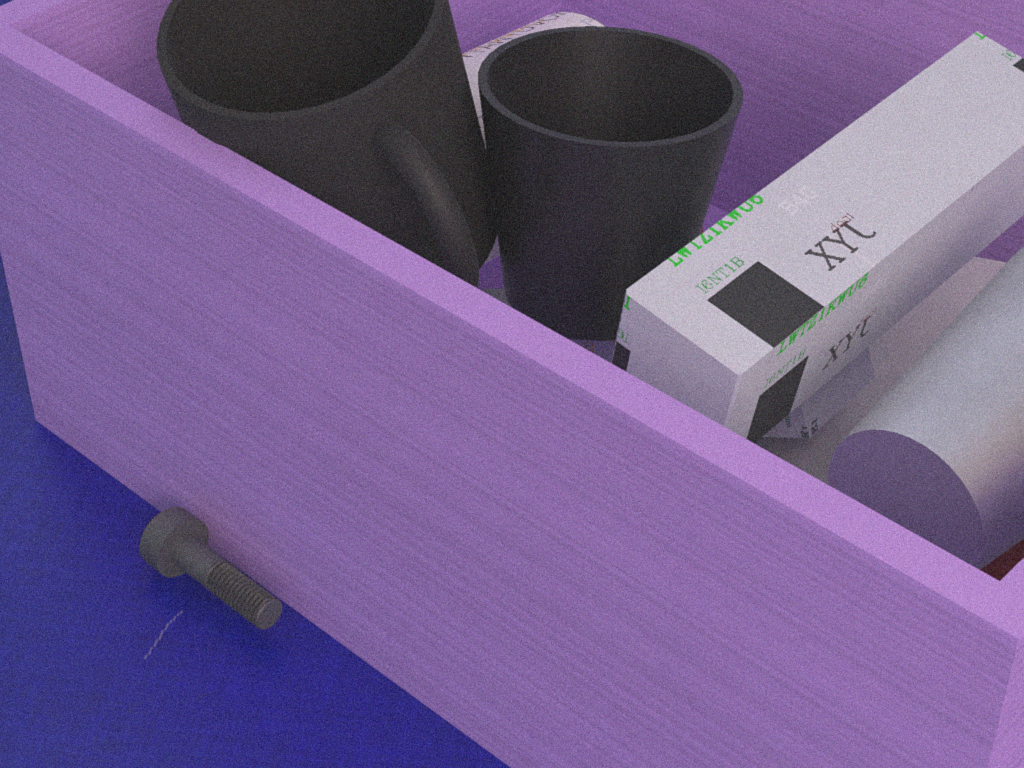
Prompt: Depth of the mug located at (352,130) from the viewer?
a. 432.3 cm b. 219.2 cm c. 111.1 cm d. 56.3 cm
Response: d

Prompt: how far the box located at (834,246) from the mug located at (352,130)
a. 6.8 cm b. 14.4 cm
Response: b

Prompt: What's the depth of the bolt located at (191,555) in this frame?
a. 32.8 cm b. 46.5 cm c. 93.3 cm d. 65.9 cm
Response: d

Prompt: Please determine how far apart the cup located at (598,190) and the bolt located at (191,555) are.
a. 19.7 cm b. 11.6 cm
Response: a

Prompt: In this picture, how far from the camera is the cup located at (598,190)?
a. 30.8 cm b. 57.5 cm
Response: b

